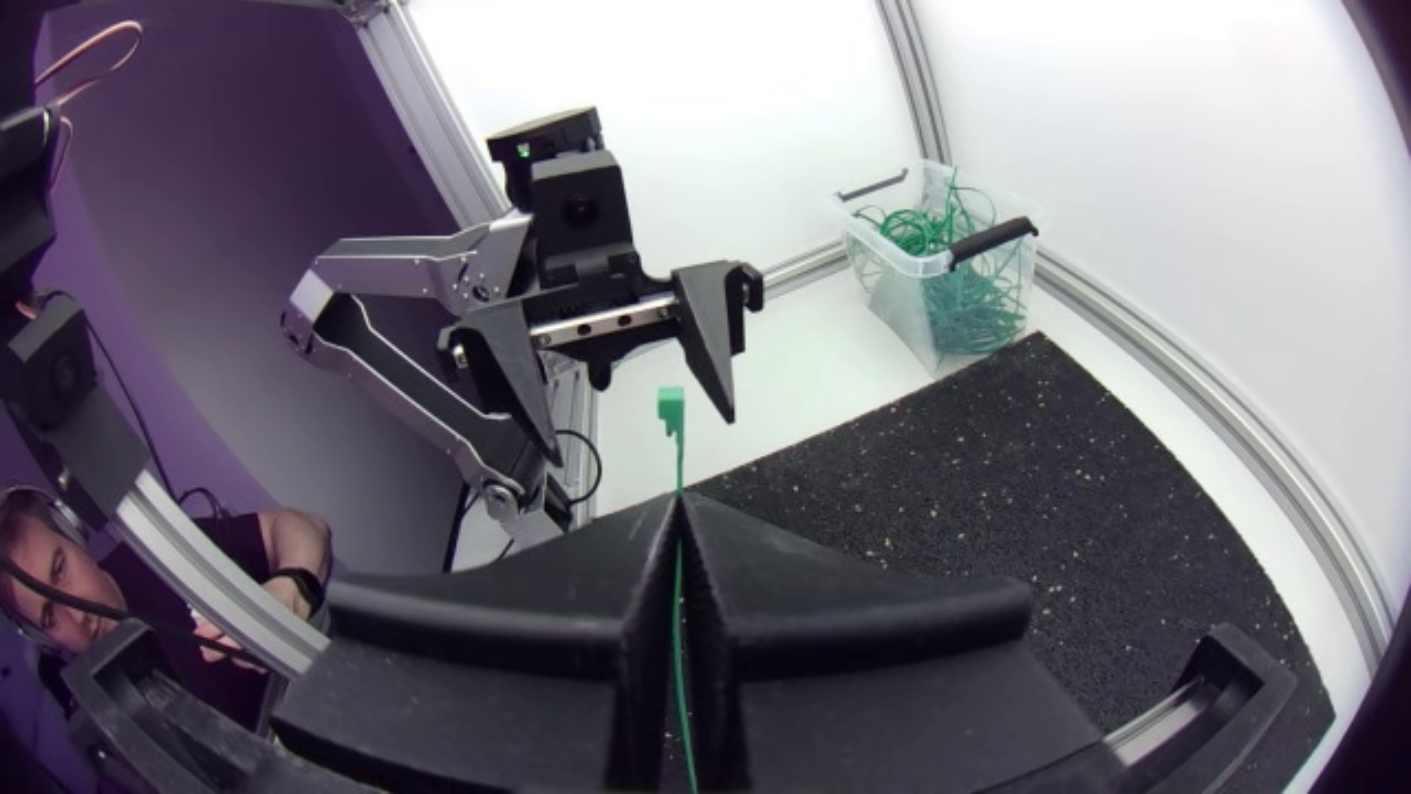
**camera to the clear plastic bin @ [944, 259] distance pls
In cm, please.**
around 41.1 cm

